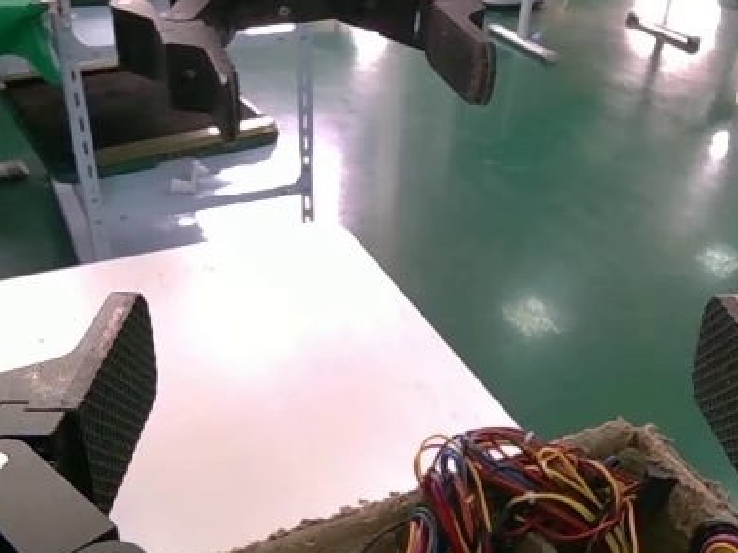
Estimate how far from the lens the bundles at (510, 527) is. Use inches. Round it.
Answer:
around 17 in
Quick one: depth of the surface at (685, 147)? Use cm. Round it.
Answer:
around 292 cm
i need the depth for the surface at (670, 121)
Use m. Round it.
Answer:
around 3.10 m
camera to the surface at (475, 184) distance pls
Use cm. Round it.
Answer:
around 266 cm
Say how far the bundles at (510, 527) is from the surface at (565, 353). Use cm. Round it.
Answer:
around 160 cm
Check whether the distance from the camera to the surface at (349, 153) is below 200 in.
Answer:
yes
